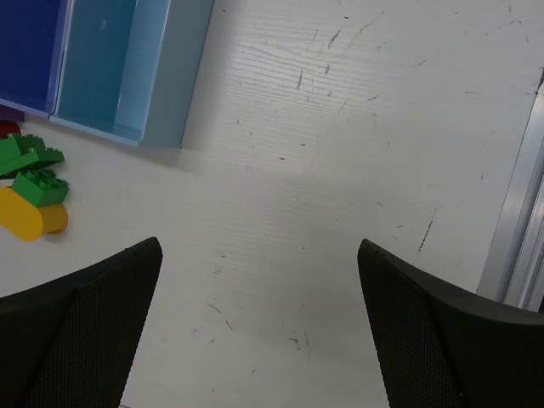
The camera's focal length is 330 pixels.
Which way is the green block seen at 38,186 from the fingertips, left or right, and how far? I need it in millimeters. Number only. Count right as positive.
-213
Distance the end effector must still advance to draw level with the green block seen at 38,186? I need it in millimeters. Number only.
128
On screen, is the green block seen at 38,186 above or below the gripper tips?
above
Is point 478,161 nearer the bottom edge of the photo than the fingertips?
no
